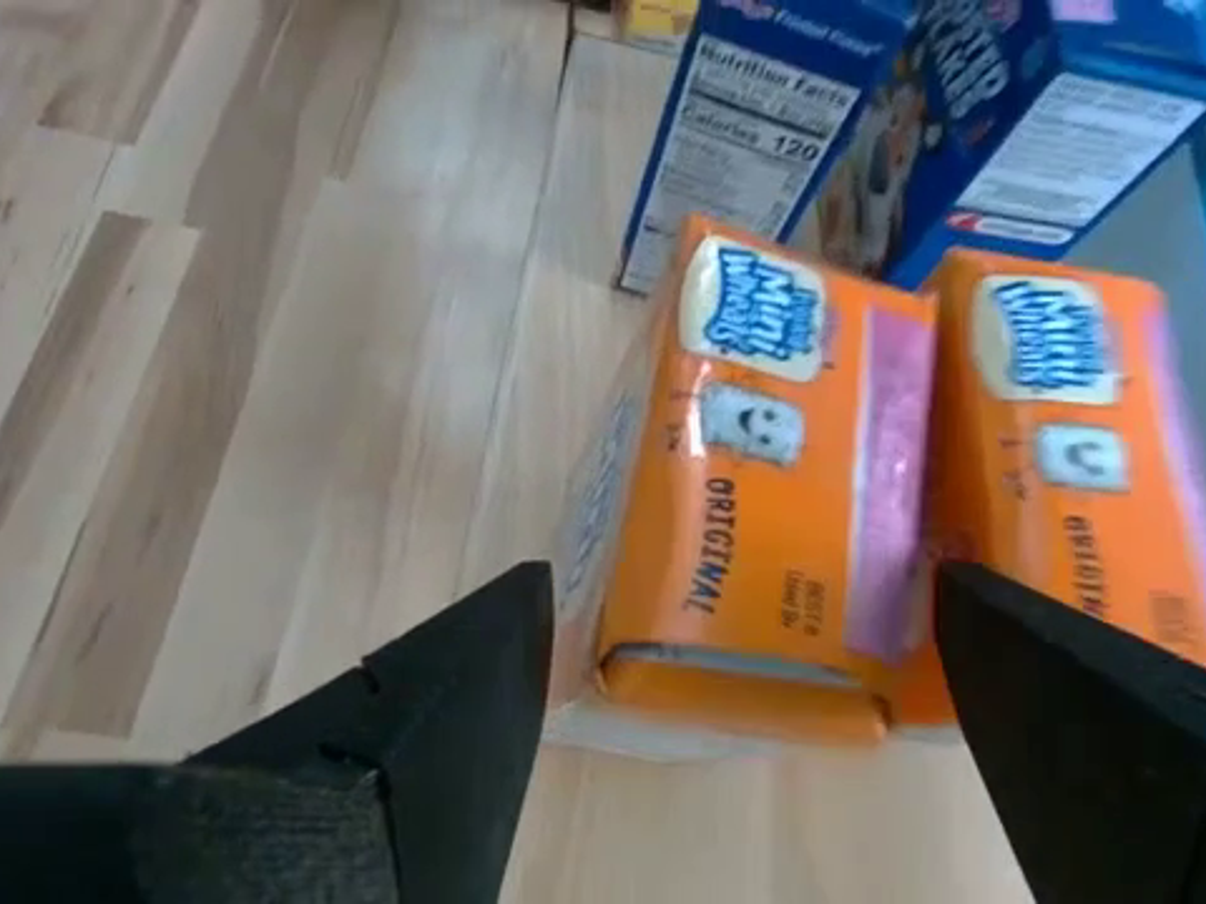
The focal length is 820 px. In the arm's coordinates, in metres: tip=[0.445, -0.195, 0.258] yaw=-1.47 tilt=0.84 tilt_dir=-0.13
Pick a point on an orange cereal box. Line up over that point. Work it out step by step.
Orange cereal box: pixel (1066, 475)
Going straight down, the gripper lands at: (757, 591)
Error right in the image: about 0.044 m
Error up in the image: about 0.018 m
Image right, in the arm's axes = (cos(yaw), sin(yaw)) = (cos(-1.47), sin(-1.47)) = (0.101, -0.995)
Image up, in the arm's axes = (-sin(yaw), cos(yaw)) = (0.995, 0.101)
Move = error right * image right + error up * image up = 0.044 * (0.101, -0.995) + 0.018 * (0.995, 0.101) = (0.022, -0.042) m
Goal = tip + move = (0.445, -0.195) + (0.022, -0.042) = (0.467, -0.237) m
Length of the move = sqrt(0.022^2 + (-0.042)^2) = 0.047 m
Lined up already (within 0.02 m)? 0.047 >= 0.02, so no
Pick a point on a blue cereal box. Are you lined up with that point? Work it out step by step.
Blue cereal box: pixel (787, 61)
Going straight down, the gripper lands at: (757, 591)
Error right in the image: about 0.014 m
Error up in the image: about 0.116 m
Image right, in the arm's axes = (cos(yaw), sin(yaw)) = (cos(-1.47), sin(-1.47)) = (0.101, -0.995)
Image up, in the arm's axes = (-sin(yaw), cos(yaw)) = (0.995, 0.101)
Move = error right * image right + error up * image up = 0.014 * (0.101, -0.995) + 0.116 * (0.995, 0.101) = (0.117, -0.002) m
Goal = tip + move = (0.445, -0.195) + (0.117, -0.002) = (0.562, -0.197) m
Length of the move = sqrt(0.117^2 + (-0.002)^2) = 0.117 m
Lined up (within 0.02 m)? 0.117 >= 0.02, so no
